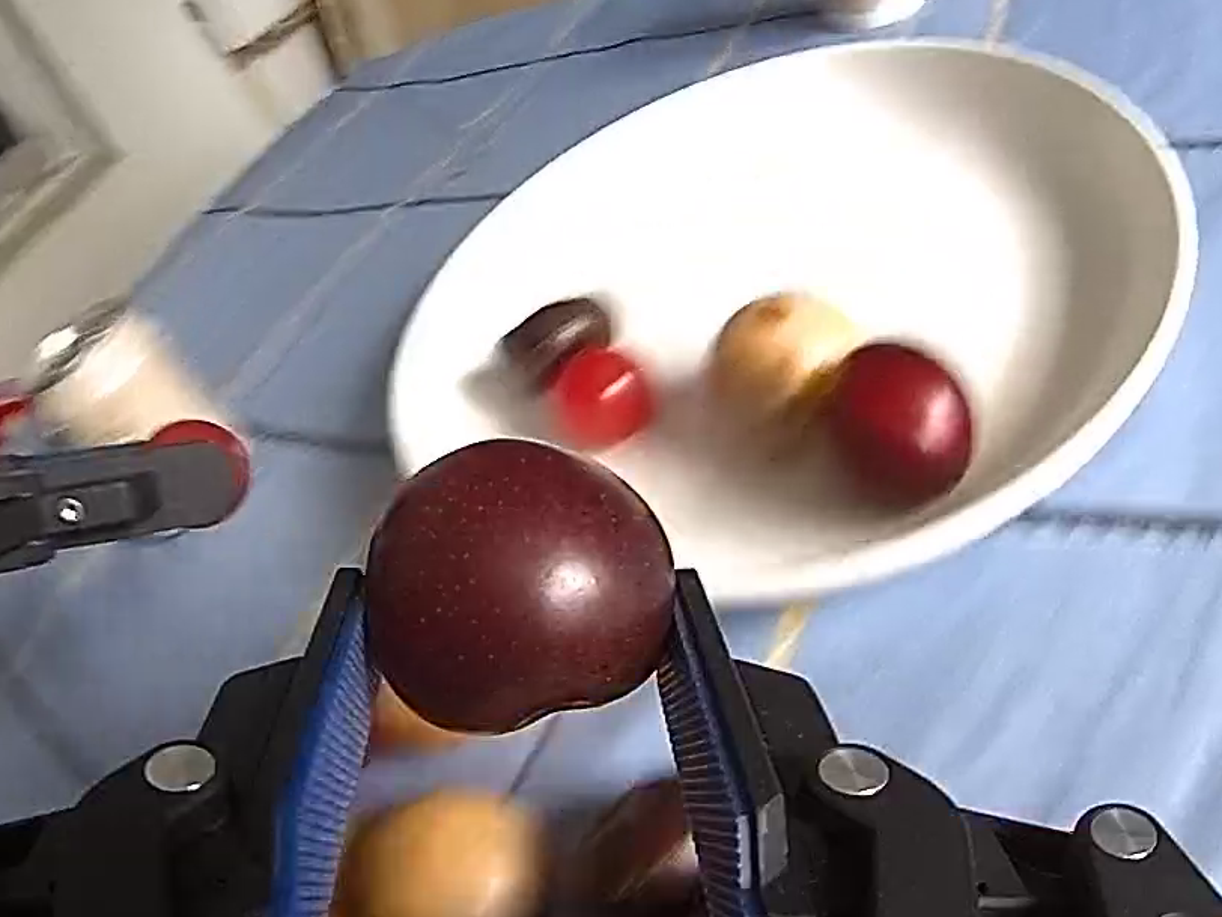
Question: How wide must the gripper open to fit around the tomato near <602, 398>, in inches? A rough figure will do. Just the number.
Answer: 1

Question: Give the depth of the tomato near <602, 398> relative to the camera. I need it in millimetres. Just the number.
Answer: 264

